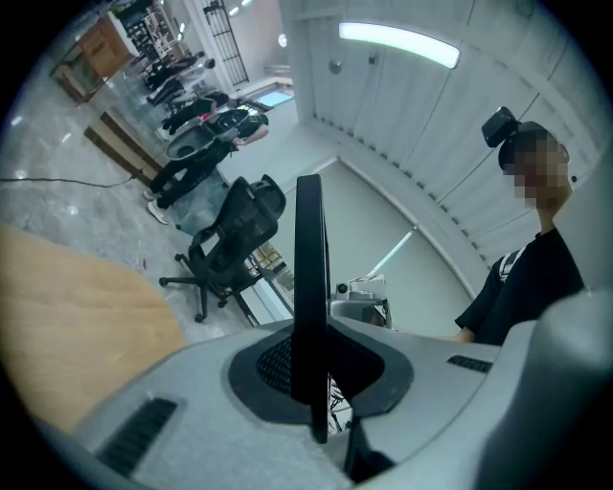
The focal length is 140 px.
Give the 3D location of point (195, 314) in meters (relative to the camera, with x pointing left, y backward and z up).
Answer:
(0.894, -0.897, -0.541)

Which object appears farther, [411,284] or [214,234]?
[411,284]

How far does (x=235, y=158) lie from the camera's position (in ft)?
7.699

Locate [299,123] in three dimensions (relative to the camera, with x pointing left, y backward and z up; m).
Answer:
(0.226, -2.456, 2.495)

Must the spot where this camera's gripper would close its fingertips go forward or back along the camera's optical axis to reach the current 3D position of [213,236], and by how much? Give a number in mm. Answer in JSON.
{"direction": "forward", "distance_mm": 805}

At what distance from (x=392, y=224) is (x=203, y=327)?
8.193 ft

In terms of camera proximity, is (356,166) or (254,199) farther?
(356,166)

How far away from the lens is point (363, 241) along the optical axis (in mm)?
1952

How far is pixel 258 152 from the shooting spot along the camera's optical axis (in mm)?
2330

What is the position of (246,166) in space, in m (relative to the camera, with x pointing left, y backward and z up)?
(1.131, -2.268, 1.414)

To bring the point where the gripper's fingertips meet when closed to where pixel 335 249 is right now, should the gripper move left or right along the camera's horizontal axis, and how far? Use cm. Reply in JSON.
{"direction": "right", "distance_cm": 33.8}

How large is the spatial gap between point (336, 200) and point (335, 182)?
34.8 centimetres

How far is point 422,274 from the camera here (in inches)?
68.67

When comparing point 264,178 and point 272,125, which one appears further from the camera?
point 272,125

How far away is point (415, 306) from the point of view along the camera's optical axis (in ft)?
5.422

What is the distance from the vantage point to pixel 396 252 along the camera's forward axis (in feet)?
6.124

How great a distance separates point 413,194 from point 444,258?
1.083m

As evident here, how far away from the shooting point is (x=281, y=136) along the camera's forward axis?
2396mm

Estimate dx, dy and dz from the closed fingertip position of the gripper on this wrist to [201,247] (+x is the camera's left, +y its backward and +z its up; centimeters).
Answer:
(77.0, -76.9, 3.9)

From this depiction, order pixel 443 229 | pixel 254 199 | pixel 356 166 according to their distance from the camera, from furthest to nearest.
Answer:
pixel 356 166, pixel 443 229, pixel 254 199

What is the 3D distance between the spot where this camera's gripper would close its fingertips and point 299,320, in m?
0.034

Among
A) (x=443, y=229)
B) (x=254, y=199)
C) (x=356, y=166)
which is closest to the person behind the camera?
(x=254, y=199)

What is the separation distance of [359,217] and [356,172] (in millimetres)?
840

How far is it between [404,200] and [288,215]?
175.0cm

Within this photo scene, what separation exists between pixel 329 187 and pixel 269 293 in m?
1.795

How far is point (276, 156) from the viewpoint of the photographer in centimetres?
226.3

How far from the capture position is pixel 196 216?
1388mm
